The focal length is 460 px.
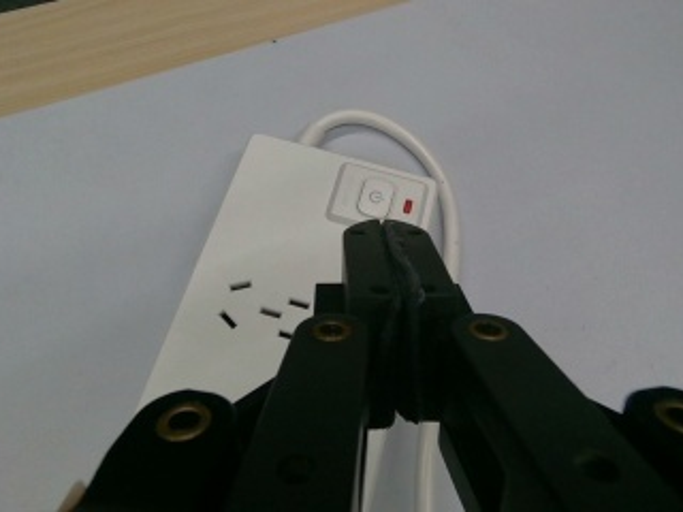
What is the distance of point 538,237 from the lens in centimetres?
21.7

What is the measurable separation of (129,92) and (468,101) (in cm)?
17.7

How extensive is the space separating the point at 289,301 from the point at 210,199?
0.07 m

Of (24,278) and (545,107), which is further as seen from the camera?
(545,107)

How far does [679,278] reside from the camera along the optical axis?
21.4cm

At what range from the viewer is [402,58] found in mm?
255

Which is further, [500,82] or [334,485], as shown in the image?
[500,82]

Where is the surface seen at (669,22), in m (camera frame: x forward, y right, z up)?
(0.282, 0.204, 0.146)

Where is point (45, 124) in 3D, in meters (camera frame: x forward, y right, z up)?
(0.228, -0.145, 0.064)

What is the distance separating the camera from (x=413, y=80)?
24.9 cm

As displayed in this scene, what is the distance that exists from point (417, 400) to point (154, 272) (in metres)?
0.15

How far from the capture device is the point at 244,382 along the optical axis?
0.16 metres

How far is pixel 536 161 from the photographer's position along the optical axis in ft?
0.77

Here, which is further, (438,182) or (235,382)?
(438,182)

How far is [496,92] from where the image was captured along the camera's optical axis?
250mm

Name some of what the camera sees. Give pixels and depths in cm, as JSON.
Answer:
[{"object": "switch", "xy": [374, 199], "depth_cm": 19.1}]

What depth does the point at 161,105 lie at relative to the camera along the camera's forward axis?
237mm

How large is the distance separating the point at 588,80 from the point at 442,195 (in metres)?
0.12
